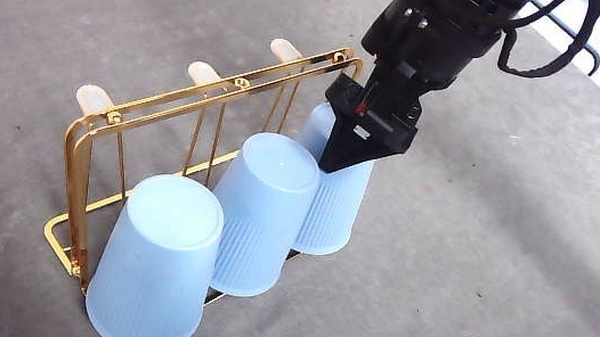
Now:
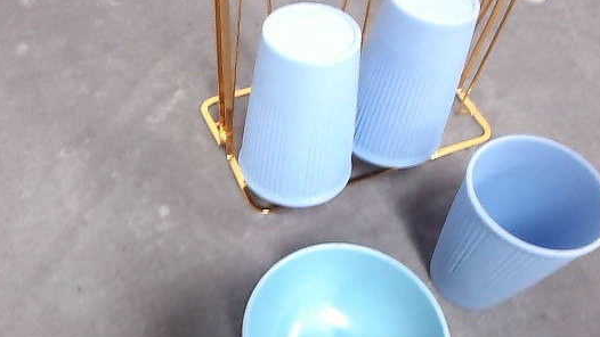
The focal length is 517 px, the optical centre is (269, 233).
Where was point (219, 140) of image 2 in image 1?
[71, 271]
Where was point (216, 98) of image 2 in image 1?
[61, 218]
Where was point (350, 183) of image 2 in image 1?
[211, 301]
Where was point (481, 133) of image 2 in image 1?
hidden
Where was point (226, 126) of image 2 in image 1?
[79, 263]
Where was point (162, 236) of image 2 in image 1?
out of view
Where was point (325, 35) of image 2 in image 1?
[189, 215]
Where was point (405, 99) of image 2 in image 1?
[262, 245]
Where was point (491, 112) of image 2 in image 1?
hidden
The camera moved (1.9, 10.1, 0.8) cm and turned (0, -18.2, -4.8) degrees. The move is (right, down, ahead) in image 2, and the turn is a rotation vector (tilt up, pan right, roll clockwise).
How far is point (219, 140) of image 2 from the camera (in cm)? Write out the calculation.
Same point in image 1: (71, 271)
Lens distortion: small
Corrected for the turn = (71, 271) rotated by (0, 18.2, 4.8) degrees = (242, 260)
Disparity in y = 260 − 140 = 120 px
Pixels from centre = 260 − 233 = 27 px
Depth = (focal length × move down − pixels from centre × move ahead) / disparity = (517 × 10.1 − 27 × 0.8) / 120 = (5221.7 − 21.6) / 120 = 5200.1 / 120 = 43.3 cm
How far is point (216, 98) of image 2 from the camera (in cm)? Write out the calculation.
Same point in image 1: (61, 218)
Lens distortion: small
Corrected for the turn = (61, 218) rotated by (0, 18.2, 4.8) degrees = (237, 210)
Disparity in y = 210 − 98 = 112 px
Pixels from centre = 210 − 233 = -23 px
Depth = (focal length × move down − pixels from centre × move ahead) / disparity = (517 × 10.1 − (-23) × 0.8) / 112 = (5221.7 − (-18.4)) / 112 = 5240.1 / 112 = 46.8 cm
